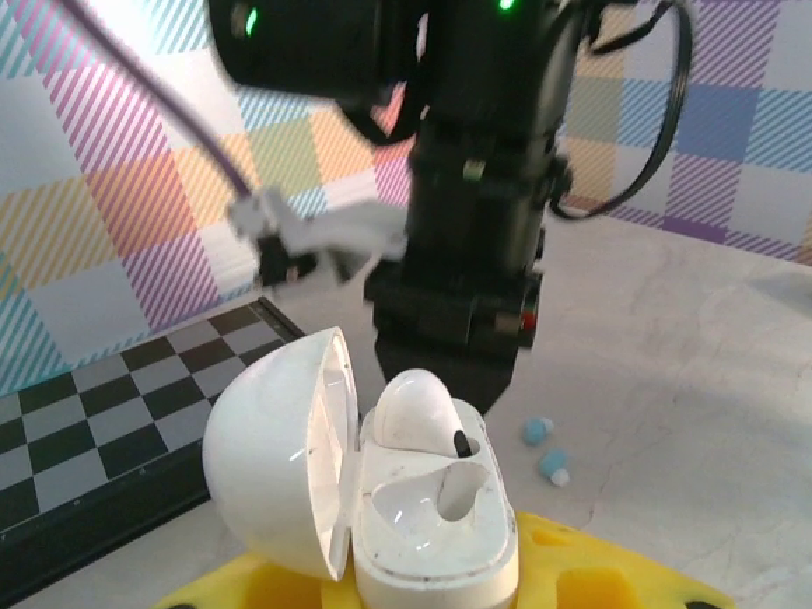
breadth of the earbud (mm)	13
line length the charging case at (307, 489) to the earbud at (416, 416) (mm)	27
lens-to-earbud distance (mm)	82
